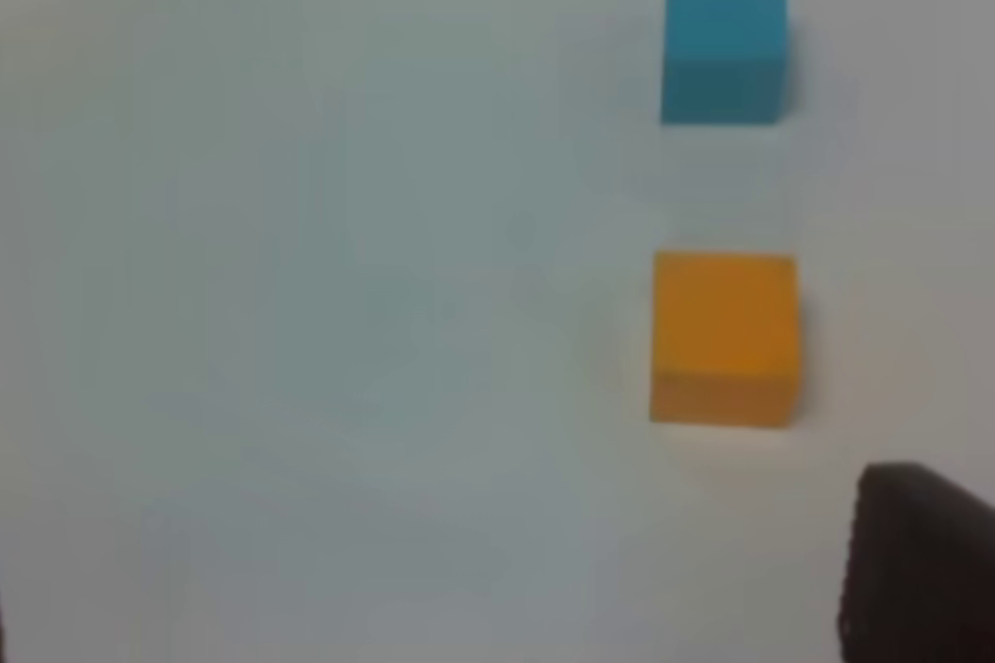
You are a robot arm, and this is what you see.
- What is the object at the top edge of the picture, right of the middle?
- It is a blue block, partly cut off by the edge of the picture.
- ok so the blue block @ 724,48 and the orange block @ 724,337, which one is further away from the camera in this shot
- the blue block
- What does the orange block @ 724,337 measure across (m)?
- 0.041 meters
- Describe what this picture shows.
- A blue block and an orange block sit on a plain pale grey surface, with a dark gripper finger showing at the lower right.
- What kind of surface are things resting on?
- A plain, pale grey surface.
